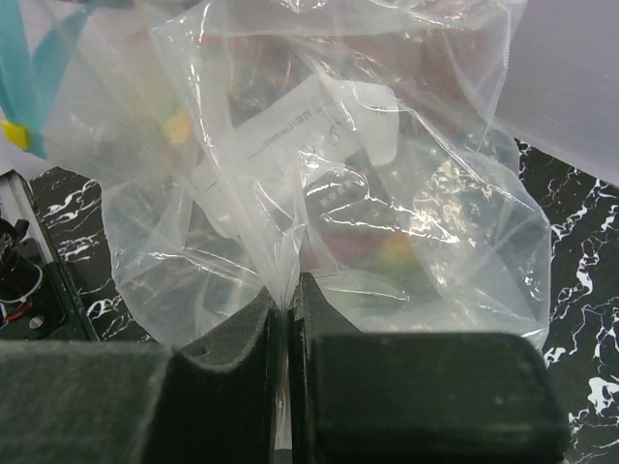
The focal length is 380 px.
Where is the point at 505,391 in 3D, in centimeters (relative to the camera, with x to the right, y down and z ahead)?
(1.6, 1.3, 3.2)

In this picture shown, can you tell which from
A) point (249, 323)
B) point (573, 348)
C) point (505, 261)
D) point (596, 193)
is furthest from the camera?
point (596, 193)

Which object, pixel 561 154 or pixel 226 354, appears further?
pixel 561 154

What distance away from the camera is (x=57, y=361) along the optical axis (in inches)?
1.27

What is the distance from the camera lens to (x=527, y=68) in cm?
58.4

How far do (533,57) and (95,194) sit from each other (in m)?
0.759

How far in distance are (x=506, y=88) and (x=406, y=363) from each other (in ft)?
2.363

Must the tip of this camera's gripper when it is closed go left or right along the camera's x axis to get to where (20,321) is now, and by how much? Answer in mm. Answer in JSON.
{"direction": "left", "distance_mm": 402}

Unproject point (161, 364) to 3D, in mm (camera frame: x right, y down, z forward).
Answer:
(-14, 12, 36)

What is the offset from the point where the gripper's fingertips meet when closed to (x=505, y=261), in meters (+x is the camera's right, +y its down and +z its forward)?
(0.183, 0.006, 0.189)

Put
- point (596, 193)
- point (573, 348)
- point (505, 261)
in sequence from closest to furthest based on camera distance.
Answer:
1. point (505, 261)
2. point (573, 348)
3. point (596, 193)

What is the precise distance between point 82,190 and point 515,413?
0.796 meters

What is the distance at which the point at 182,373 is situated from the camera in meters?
0.041

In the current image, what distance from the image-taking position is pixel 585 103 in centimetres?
54.7

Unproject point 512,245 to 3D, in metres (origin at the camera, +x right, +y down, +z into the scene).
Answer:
(0.187, 0.009, 0.351)

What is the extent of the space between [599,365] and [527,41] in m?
0.461

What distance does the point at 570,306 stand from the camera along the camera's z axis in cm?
45.5

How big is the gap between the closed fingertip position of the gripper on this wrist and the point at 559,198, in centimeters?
55.5

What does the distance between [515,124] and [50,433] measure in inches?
29.49

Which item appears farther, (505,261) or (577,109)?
(577,109)

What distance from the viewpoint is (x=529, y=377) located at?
0.107 feet

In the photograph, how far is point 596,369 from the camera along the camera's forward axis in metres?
0.410

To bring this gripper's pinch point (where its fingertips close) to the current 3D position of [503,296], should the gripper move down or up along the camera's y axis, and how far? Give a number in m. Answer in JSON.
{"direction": "down", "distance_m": 0.034}

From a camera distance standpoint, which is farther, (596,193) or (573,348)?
(596,193)

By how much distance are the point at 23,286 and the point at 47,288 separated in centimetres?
3.0

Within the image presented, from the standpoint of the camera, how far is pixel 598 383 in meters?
0.402

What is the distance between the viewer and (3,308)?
544mm
